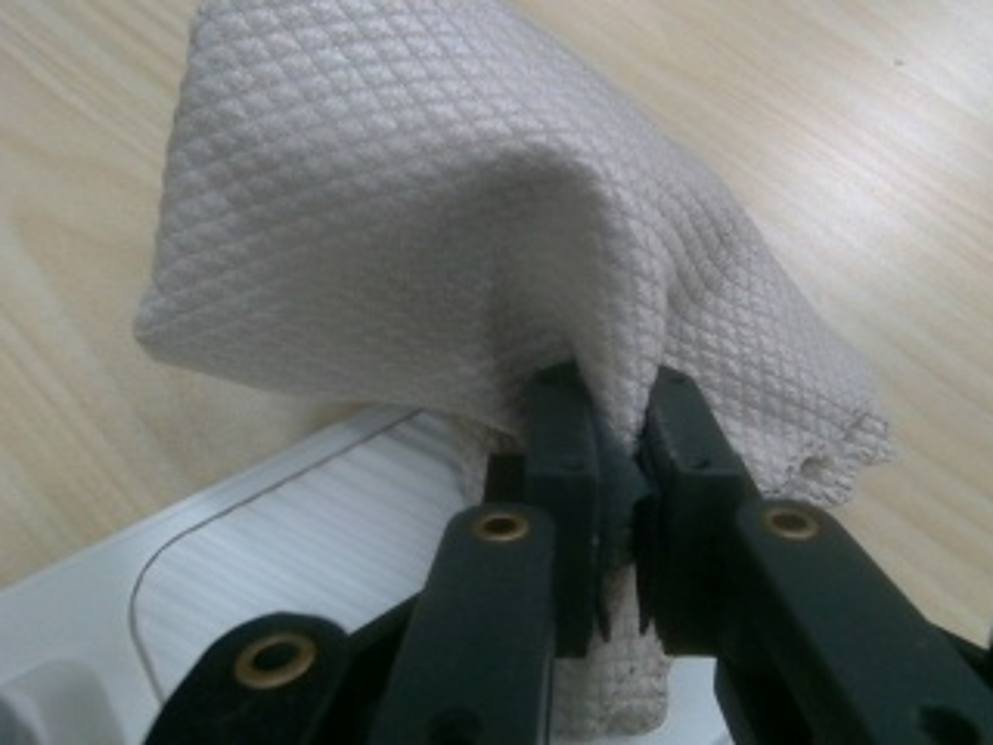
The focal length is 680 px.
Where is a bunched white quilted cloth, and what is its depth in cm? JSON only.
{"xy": [417, 234], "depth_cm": 8.5}
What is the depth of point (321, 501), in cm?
13.5
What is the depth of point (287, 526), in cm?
13.2
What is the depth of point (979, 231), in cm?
20.1
